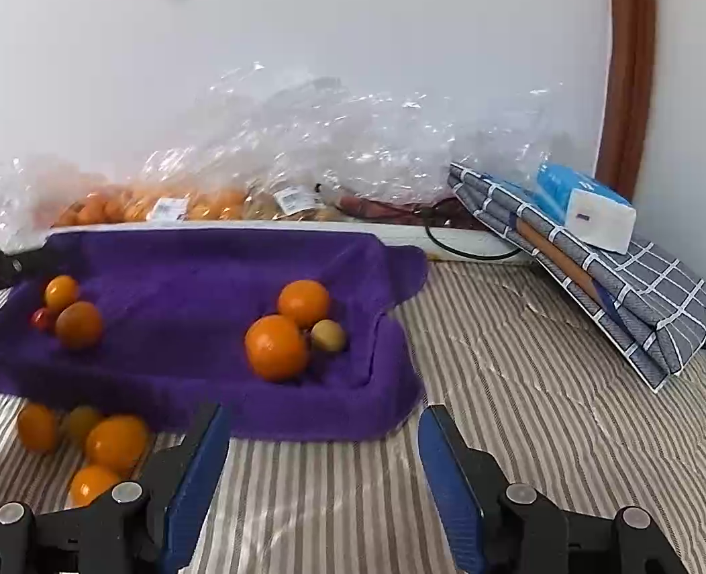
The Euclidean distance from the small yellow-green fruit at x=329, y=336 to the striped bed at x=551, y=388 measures 169 mm.
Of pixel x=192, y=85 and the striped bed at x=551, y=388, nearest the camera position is the striped bed at x=551, y=388.
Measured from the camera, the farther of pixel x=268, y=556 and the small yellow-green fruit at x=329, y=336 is the small yellow-green fruit at x=329, y=336.
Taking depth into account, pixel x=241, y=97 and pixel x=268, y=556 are 511 mm apart.
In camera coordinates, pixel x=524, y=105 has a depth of 508 mm.
